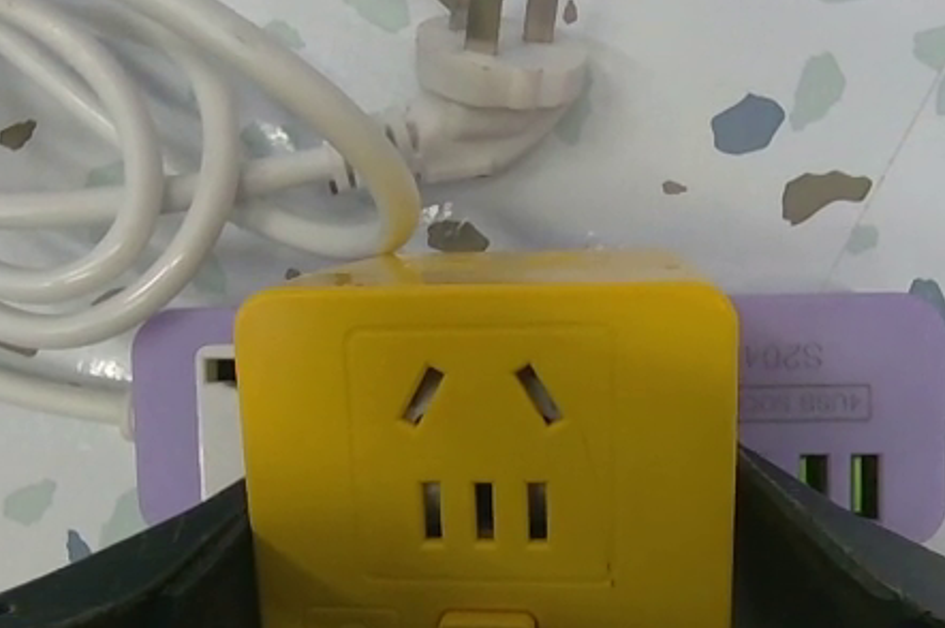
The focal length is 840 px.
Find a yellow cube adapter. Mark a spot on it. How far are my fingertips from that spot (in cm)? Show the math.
Where the fingertips would meet: at (517, 460), depth ≈ 14.9 cm
Yellow cube adapter: at (492, 436), depth ≈ 9.9 cm
Forward = object depth − fingertip depth = 9.9 − 14.9 = -5.0 cm
Right of the fingertips ≈ -0.2 cm
Down from the fingertips ≈ -0.9 cm
Straight-line distance = √(forward² + right² + down²) = √((-5.0)² + (-0.2)² + (-0.9)²) = 5.1 cm
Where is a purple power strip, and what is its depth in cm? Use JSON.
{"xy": [843, 368], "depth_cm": 15.2}
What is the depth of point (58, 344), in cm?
16.0
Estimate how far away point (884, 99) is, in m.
0.180
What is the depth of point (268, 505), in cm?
10.3
